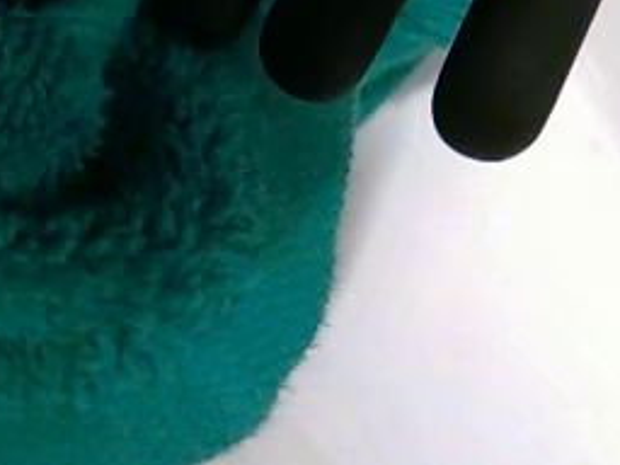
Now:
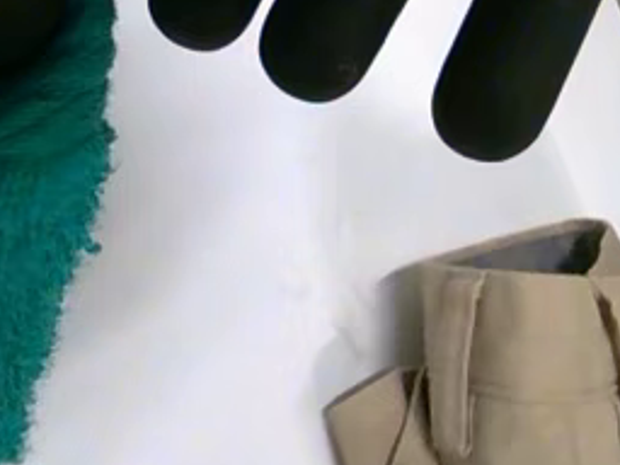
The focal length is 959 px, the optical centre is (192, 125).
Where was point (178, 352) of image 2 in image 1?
[521, 241]
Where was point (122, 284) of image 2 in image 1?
[426, 176]
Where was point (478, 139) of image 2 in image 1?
on the gripper
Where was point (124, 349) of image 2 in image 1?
[469, 254]
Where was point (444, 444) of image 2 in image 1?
out of view
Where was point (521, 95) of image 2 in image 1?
on the gripper
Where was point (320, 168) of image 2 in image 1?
hidden
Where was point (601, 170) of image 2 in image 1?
out of view
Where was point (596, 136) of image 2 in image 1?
out of view
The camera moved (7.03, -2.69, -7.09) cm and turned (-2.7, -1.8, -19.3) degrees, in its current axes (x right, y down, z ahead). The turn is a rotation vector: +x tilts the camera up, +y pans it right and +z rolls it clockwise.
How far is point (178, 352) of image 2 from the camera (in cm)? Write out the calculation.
In image 1: (521, 241)
Lens distortion: small
Corrected for the turn = (521, 241) rotated by (2.7, 1.8, 19.3) degrees = (502, 305)
Shift in x = 502 - 178 = 324 px
Pixels from centre = 502 - 192 = 310 px
Depth = (focal length * move right - pixels from centre * move ahead) / shift = (959 * 7.03 - 310 * (-7.09)) / 324 = (6741.77 - (-2197.9)) / 324 = 8939.67 / 324 = 27.6 cm
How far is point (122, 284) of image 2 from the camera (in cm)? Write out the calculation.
In image 1: (426, 176)
Lens distortion: small
Corrected for the turn = (426, 176) rotated by (2.7, 1.8, 19.3) degrees = (434, 212)
Shift in x = 434 - 122 = 312 px
Pixels from centre = 434 - 192 = 242 px
Depth = (focal length * move right - pixels from centre * move ahead) / shift = (959 * 7.03 - 242 * (-7.09)) / 312 = (6741.77 - (-1715.78)) / 312 = 8457.55 / 312 = 27.1 cm
